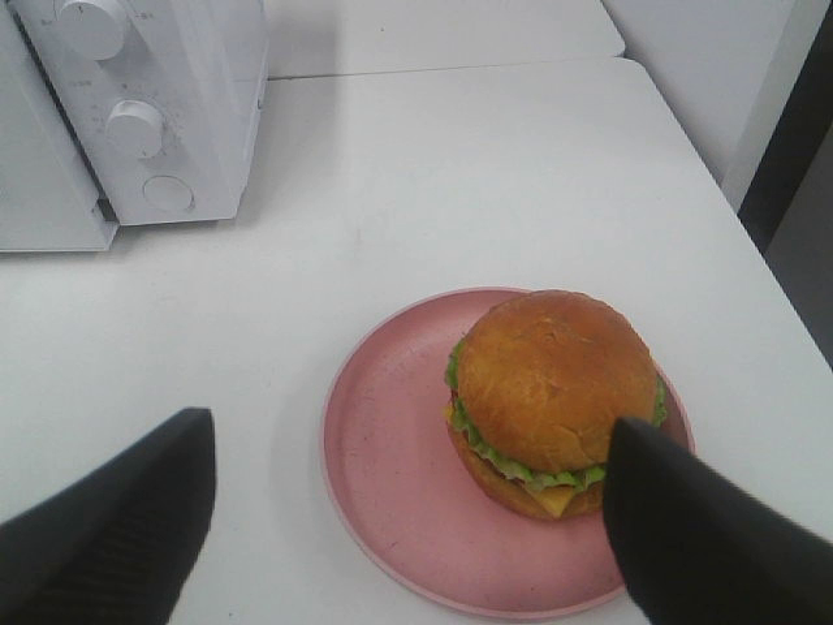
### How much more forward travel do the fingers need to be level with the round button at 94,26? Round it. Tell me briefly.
32 cm in the pointing direction.

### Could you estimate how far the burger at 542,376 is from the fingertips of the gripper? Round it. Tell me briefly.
Around 20 cm to the burger at 542,376.

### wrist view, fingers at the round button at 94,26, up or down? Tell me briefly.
Up, toward the round button at 94,26.

